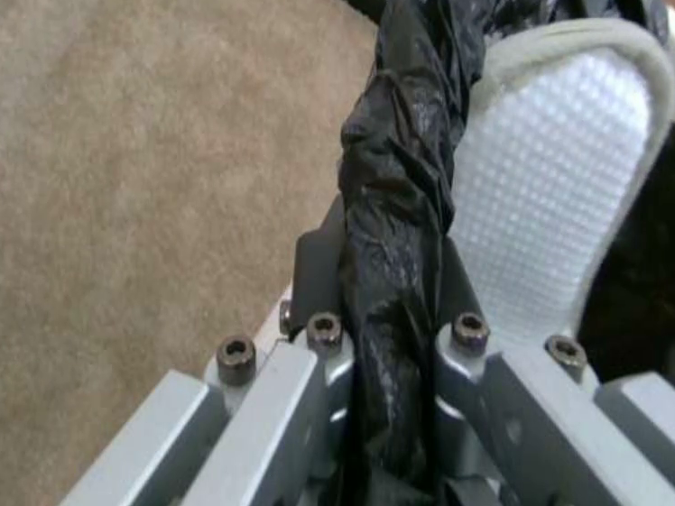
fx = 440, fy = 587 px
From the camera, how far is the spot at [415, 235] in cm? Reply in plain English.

Close to 10.0 centimetres.

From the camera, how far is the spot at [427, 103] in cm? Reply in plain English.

Close to 10.5 centimetres.

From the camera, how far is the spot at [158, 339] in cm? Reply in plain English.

Close to 47.0 centimetres.

